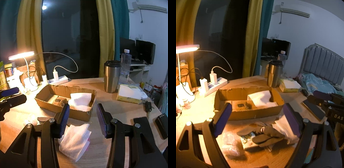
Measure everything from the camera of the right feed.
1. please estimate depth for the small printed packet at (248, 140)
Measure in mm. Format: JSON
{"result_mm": 184}
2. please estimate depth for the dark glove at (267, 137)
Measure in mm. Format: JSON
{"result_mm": 193}
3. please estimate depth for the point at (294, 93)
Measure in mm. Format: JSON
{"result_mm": 479}
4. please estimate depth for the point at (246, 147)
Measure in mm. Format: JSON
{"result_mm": 165}
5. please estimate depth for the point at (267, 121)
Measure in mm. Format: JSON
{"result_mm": 288}
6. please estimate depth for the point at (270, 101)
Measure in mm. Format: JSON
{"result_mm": 387}
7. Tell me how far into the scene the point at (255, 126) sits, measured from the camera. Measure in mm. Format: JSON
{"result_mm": 257}
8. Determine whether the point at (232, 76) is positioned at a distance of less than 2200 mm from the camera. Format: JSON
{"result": true}
